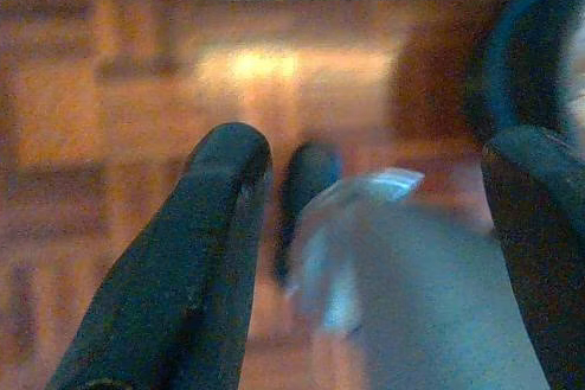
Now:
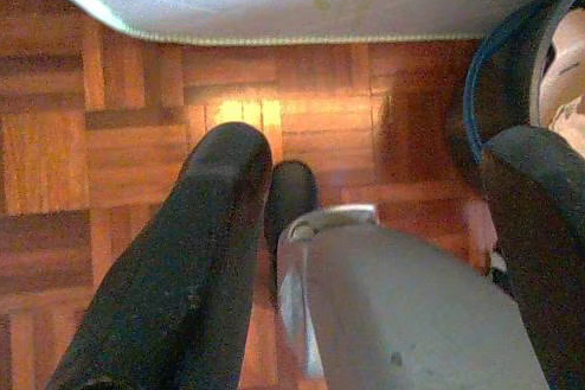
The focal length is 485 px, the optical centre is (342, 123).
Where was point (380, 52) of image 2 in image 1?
[401, 7]
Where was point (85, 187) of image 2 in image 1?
[99, 139]
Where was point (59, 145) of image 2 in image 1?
[71, 97]
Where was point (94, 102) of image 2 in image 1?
[104, 54]
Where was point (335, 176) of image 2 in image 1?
[350, 133]
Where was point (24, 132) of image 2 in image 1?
[35, 83]
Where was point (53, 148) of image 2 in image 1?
[65, 100]
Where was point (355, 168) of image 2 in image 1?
[370, 126]
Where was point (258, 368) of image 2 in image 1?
[273, 316]
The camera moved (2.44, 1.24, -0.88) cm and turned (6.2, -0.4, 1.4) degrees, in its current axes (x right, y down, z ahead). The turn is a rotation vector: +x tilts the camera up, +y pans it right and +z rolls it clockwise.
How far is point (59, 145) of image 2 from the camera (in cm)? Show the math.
Match in image 1: (71, 97)
Lens distortion: small
Without the rotation = (71, 97) rotated by (-6.2, 0.4, -1.4) degrees = (75, 156)
Shift in x = 75 - 59 = 16 px
Pixels from centre = 75 - 342 = -267 px
Depth = (focal length × move right - pixels from centre × move ahead) / shift = (485 × 2.44 - (-267) × (-0.88)) / 16 = (1183.4 - 234.96) / 16 = 948.44 / 16 = 59.3 cm
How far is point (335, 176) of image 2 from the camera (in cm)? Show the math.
Match in image 1: (350, 133)
Lens distortion: small
Without the rotation = (350, 133) rotated by (-6.2, 0.4, -1.4) degrees = (354, 186)
Shift in x = 354 - 335 = 19 px
Pixels from centre = 354 - 342 = 12 px
Depth = (focal length × move right - pixels from centre × move ahead) / shift = (485 × 2.44 - 12 × (-0.88)) / 19 = (1183.4 - (-10.56)) / 19 = 1193.96 / 19 = 62.8 cm
